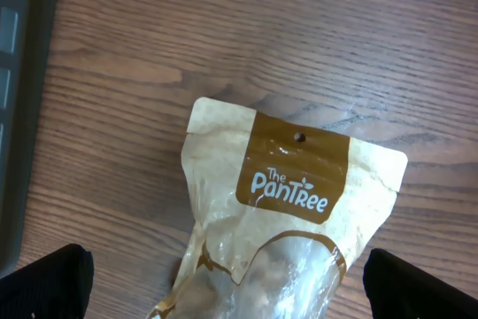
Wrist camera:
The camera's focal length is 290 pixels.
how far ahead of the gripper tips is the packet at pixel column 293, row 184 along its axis 8.7 centimeters ahead.
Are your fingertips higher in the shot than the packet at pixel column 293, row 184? No.
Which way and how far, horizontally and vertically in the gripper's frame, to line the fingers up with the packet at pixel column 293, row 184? The gripper should go 4.4 centimeters to the right and 2.2 centimeters down.
